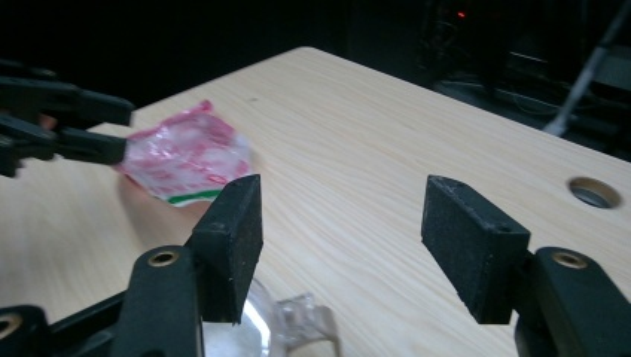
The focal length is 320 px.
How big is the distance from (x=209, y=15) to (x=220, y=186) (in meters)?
1.159

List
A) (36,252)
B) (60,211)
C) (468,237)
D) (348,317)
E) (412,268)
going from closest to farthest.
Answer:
(468,237) → (348,317) → (412,268) → (36,252) → (60,211)

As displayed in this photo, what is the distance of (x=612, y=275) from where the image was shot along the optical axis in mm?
276

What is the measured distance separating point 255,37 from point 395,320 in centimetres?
144.8

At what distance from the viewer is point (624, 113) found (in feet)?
4.764

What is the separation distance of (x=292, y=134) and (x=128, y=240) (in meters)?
0.233

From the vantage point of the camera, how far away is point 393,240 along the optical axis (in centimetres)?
31.1

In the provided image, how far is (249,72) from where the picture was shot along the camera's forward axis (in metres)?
0.594

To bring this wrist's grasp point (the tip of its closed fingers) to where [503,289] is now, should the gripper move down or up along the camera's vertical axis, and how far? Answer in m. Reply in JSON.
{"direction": "down", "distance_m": 0.018}

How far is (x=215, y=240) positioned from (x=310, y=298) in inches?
8.68

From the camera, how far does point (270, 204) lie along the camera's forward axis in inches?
13.75

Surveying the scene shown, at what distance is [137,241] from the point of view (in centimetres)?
31.9

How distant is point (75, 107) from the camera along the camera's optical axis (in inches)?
10.59

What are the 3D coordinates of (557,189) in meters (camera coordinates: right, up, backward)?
(0.267, -0.013, -0.353)

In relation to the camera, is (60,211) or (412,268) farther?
(60,211)

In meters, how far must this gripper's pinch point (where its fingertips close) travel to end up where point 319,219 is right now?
0.223

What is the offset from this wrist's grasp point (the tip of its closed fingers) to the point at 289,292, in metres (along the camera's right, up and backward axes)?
(-0.030, -0.090, -0.161)

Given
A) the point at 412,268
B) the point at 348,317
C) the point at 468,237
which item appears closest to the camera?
the point at 468,237

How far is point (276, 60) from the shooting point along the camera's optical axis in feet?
2.076

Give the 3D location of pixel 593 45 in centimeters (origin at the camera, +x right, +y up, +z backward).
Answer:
(125.6, 60.0, -145.1)

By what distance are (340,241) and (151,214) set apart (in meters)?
0.204

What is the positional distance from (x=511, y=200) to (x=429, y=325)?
7.00 inches

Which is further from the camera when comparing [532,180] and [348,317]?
[532,180]

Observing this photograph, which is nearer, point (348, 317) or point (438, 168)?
point (348, 317)

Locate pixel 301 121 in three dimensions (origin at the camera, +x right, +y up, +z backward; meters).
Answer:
(-0.020, 0.082, -0.469)

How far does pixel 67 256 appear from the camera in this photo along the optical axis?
0.310m

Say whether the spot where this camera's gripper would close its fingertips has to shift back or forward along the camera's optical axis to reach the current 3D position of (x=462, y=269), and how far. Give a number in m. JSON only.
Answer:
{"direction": "back", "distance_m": 0.034}
